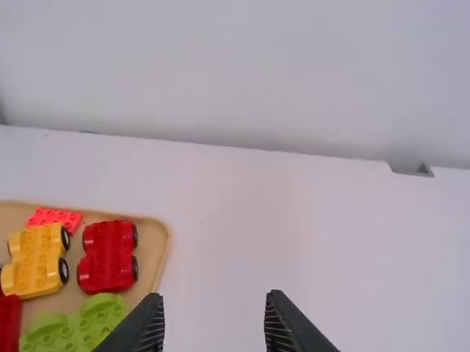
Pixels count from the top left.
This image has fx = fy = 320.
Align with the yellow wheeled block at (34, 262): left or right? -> From what I can see, left.
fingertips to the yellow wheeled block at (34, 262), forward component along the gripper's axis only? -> Still 20.5 centimeters.
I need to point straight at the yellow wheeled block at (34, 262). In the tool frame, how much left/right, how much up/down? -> It's 19.7 centimeters left and 14.8 centimeters down.
